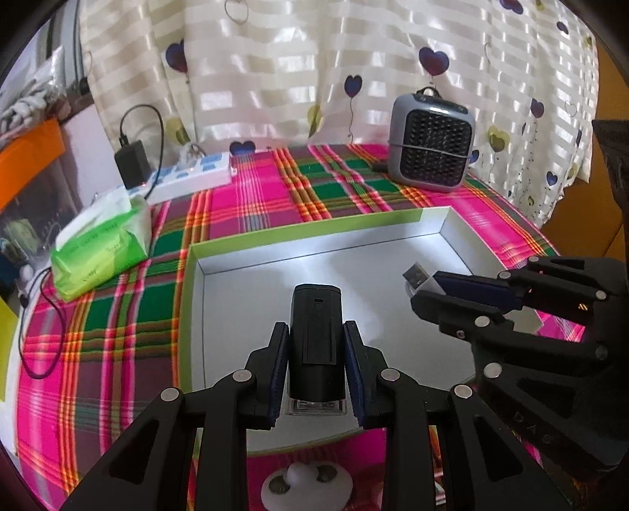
Q: Depth of pixel <146, 274> from the viewer? I need it in centimetres. Format: JSON
A: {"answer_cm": 19}
Q: How far is the plaid cloth at <252, 196> from where the picture was taken? I need it in centimetres. Format: JSON
A: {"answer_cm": 28}
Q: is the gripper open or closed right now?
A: it looks closed around a small black object.
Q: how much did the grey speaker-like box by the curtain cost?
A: i can't tell its price from the photo.
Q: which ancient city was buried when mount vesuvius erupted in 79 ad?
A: pompeii
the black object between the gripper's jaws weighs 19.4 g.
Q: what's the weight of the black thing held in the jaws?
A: 19.4 g
Q: Let me check the distance from the white power strip at <188, 177> to the plaid cloth at <252, 196>. I need it in centimetres. Format: JSON
A: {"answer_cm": 10}
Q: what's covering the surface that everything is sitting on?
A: it's covered with a colourful plaid cloth, mostly pink, green and orange.
